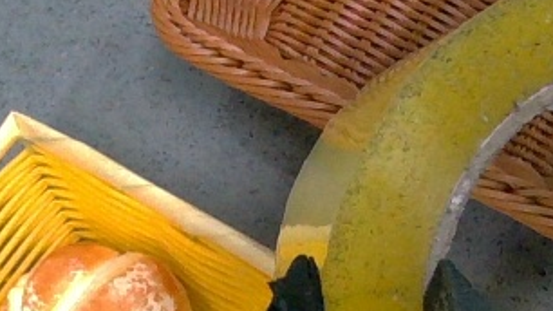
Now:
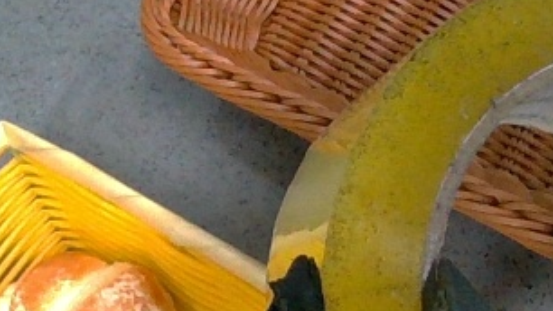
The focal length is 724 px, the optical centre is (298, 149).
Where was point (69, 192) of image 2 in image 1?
[81, 182]
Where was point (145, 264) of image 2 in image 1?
[157, 254]
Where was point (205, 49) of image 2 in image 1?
[215, 38]
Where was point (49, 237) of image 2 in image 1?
[61, 228]
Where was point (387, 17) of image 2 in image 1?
[397, 4]
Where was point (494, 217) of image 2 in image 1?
[507, 204]
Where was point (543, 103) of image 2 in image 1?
moved
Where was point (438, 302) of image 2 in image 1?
on the gripper
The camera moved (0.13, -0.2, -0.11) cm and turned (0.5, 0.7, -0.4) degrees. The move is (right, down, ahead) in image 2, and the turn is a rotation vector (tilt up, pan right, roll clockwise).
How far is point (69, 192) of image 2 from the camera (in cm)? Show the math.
Same point in image 1: (81, 182)
Lens distortion: small
Corrected for the turn = (81, 182) rotated by (-0.5, -0.7, 0.4) degrees = (71, 187)
Shift in y = 187 - 192 = -5 px, too small to triangulate
Estimated depth ≈ 30.0 cm
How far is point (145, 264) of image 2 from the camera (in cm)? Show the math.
Same point in image 1: (157, 254)
Lens distortion: small
Corrected for the turn = (157, 254) rotated by (-0.5, -0.7, 0.4) degrees = (147, 260)
Shift in y = 260 - 264 = -4 px, too small to triangulate
Estimated depth ≈ 30.2 cm
